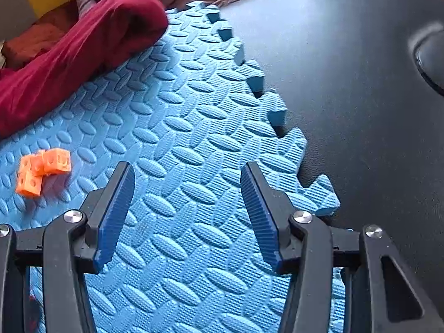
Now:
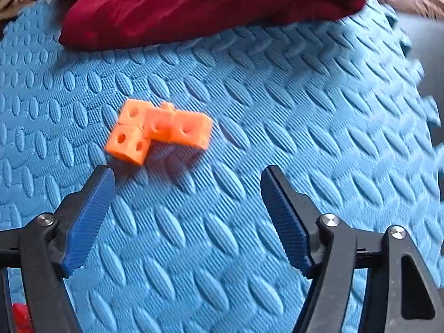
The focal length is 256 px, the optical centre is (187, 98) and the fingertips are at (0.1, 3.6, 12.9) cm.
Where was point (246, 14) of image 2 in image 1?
[82, 74]
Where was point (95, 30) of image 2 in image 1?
[2, 122]
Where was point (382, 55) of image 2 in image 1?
[197, 51]
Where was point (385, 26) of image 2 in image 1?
[204, 25]
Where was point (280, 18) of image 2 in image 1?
[111, 64]
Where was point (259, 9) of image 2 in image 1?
[88, 67]
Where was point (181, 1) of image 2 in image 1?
[43, 82]
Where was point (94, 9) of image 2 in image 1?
out of view
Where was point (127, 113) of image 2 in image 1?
[22, 165]
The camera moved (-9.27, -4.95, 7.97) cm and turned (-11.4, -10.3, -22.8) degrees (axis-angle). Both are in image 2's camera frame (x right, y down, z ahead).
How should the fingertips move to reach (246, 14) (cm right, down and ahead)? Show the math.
Match in image 1: (82, 74)
Lens distortion: too large to triangulate
Depth: about 20.9 cm
Right of the camera: about 5.1 cm
Down from the camera: about -7.3 cm
Offset = (right, down, depth) - fingertips = (5.1, -7.3, 20.9) - (0.1, 3.6, 12.9) = (5.0, -10.9, 8.0) cm
Would closing now pinch that exact spot? no
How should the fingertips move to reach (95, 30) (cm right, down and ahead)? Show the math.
Match in image 1: (2, 122)
Lens distortion: too large to triangulate
Depth: about 23.6 cm
Right of the camera: about -9.0 cm
Down from the camera: about -6.7 cm
Offset = (right, down, depth) - fingertips = (-9.0, -6.7, 23.6) - (0.1, 3.6, 12.9) = (-9.1, -10.3, 10.7) cm
Would closing now pinch that exact spot? no
